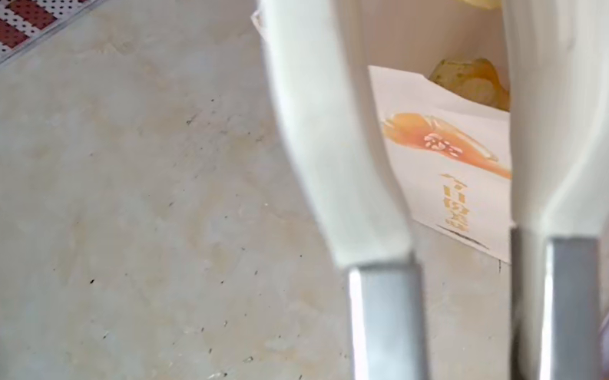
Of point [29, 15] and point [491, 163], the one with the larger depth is point [29, 15].
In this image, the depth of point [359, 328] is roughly 60 mm.
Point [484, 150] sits 171 mm from the camera.
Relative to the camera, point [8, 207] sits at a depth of 522 mm.
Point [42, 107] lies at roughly 539 mm from the camera.
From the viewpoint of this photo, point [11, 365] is 483 mm away.
